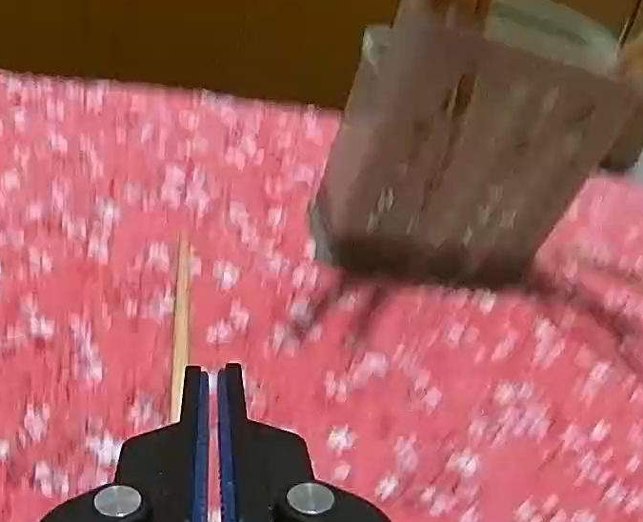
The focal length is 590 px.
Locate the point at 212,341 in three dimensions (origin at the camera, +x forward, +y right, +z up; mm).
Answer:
(248, -46, -35)

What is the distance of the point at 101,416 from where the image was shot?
0.205m

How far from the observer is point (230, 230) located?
0.990ft

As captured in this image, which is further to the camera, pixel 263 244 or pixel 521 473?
pixel 263 244

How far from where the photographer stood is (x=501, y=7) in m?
0.273

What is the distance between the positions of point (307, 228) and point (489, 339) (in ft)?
0.381

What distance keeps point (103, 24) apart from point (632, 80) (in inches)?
50.75

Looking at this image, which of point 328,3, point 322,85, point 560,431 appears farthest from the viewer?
point 322,85

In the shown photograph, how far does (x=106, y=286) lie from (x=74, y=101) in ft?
0.527

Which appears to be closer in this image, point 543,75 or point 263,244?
point 543,75

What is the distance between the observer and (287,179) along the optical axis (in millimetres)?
349

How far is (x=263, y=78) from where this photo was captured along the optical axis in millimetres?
1463

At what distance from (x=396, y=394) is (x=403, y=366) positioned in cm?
1.8

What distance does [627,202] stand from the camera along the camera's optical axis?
0.490 meters

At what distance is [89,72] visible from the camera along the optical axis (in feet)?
4.347

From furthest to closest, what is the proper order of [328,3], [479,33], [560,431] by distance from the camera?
[328,3] → [560,431] → [479,33]

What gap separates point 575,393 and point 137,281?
0.764ft

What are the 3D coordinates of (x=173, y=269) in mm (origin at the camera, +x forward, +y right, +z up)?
(271, -69, -4)

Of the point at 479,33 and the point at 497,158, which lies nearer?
the point at 479,33

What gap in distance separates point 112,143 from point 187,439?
0.886 feet

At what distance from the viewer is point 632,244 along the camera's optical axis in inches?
17.07

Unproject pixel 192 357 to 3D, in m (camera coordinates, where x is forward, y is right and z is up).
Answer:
(0.238, -0.053, -0.040)

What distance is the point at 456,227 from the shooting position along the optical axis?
30.0 centimetres
